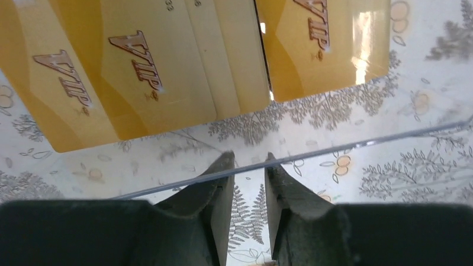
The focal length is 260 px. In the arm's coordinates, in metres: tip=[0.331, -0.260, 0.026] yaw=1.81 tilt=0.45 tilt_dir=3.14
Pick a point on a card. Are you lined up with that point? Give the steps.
Card: at (41, 65)
Spot straight below the gripper: (246, 146)
Offset right in the picture: about -0.094 m
Offset up in the picture: about 0.057 m
Picture right, in the arm's axes = (cos(yaw), sin(yaw)) = (cos(1.81), sin(1.81)) = (-0.237, 0.972)
Picture up, in the arm's axes = (-sin(yaw), cos(yaw)) = (-0.972, -0.237)
Move = offset right * picture right + offset up * picture up = -0.094 * (-0.237, 0.972) + 0.057 * (-0.972, -0.237) = (-0.033, -0.105) m
New position = tip + move = (0.331, -0.260) + (-0.033, -0.105) = (0.298, -0.365) m
Distance to move = sqrt((-0.033)^2 + (-0.105)^2) = 0.110 m
Lined up (within 0.02 m)? 0.110 >= 0.02, so no
